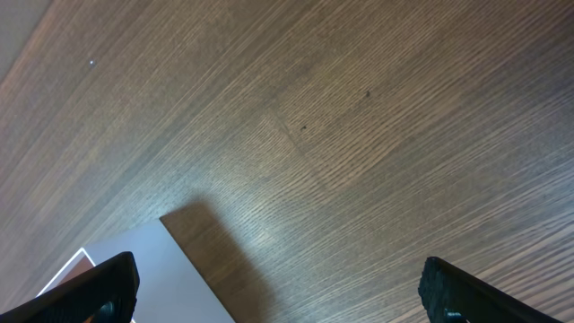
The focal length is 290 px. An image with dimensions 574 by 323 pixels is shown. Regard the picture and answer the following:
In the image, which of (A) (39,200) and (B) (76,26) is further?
(A) (39,200)

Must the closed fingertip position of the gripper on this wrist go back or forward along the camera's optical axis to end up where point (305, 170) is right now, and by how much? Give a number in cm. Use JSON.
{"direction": "forward", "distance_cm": 17.5}

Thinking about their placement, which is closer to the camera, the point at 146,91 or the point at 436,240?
the point at 436,240

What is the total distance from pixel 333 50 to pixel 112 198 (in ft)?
0.974

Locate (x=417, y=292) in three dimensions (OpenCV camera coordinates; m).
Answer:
(0.115, 0.115, 0.250)

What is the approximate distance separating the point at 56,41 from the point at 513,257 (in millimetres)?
518

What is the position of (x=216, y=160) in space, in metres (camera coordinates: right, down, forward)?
(-0.069, 0.000, 0.297)

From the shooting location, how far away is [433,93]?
0.768ft

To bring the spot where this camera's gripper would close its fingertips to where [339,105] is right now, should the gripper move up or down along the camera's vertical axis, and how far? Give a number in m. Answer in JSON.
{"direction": "up", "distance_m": 0.083}

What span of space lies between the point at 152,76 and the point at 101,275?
282 millimetres

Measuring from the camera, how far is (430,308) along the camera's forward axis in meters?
0.090

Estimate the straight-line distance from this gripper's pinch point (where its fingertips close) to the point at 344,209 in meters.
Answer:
0.177

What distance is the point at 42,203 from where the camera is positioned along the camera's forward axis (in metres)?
0.377

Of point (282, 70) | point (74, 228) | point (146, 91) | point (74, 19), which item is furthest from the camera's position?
point (74, 228)

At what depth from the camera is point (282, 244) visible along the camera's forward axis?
0.283m

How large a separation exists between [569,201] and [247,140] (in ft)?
0.859

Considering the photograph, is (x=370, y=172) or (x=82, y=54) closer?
(x=370, y=172)

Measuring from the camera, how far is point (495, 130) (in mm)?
224

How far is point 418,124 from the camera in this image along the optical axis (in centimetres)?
23.9

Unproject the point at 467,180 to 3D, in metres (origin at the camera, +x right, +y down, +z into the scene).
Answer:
(0.147, 0.016, 0.232)

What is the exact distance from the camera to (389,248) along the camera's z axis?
10.00 inches

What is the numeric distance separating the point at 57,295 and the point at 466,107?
0.866 ft

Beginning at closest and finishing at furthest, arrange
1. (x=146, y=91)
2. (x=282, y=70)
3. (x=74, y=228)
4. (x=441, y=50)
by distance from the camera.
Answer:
(x=441, y=50) → (x=282, y=70) → (x=146, y=91) → (x=74, y=228)

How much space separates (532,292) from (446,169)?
115 millimetres

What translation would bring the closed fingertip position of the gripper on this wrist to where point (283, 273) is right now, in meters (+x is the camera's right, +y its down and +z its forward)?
(0.000, 0.076, 0.190)

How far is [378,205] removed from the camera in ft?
0.832

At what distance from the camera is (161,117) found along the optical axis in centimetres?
31.2
